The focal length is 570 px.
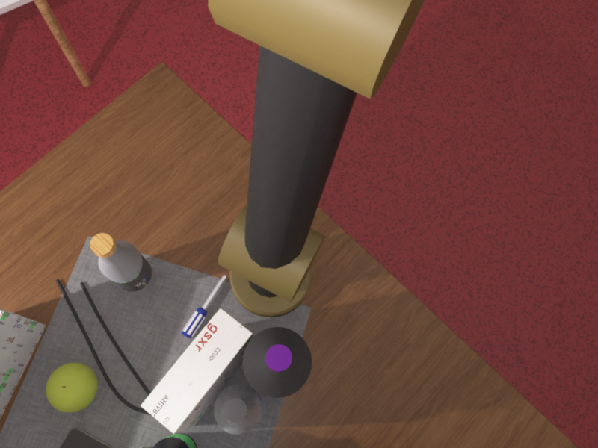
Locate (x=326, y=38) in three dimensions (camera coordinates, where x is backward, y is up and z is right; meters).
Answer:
(-0.331, 0.108, 0.016)

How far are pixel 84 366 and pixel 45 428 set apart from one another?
12.1 centimetres

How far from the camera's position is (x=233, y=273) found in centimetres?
95.1

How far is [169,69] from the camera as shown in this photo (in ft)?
3.594

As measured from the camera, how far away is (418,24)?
2.001 m

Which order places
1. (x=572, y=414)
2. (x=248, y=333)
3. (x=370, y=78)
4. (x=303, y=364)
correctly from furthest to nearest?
1. (x=572, y=414)
2. (x=248, y=333)
3. (x=303, y=364)
4. (x=370, y=78)

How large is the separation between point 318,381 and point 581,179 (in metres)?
1.344

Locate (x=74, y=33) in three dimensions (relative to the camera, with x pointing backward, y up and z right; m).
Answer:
(-1.910, 0.640, -0.755)

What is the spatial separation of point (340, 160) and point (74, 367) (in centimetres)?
115.4

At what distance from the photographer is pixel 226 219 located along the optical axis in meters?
1.014

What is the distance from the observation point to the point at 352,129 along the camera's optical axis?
186.7 cm

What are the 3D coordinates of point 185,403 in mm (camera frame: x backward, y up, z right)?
(-717, -227, -144)

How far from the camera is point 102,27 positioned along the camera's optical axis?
6.313 ft

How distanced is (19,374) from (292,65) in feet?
2.527

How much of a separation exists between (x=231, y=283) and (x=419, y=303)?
32.9 centimetres

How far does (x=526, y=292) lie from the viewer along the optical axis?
68.50 inches

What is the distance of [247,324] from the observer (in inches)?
37.89

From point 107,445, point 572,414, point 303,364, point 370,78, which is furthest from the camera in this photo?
point 572,414

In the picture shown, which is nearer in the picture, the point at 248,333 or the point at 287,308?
the point at 248,333

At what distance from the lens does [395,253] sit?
1.752 m

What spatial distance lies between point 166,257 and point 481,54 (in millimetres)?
1468

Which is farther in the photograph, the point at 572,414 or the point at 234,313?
the point at 572,414
